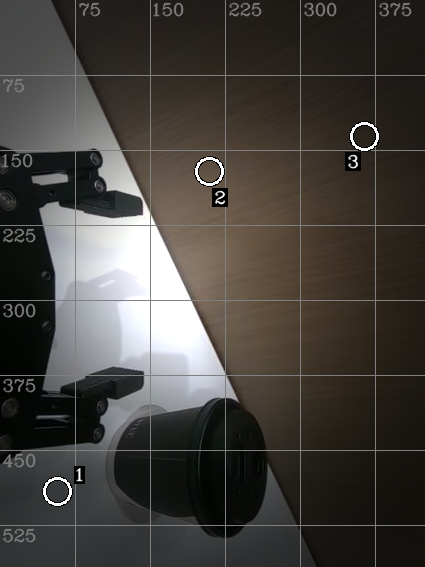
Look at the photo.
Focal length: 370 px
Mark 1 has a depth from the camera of 0.237 m.
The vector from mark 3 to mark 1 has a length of 0.342 m.
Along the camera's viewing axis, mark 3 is 0.296 m out.
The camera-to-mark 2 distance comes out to 0.359 m.
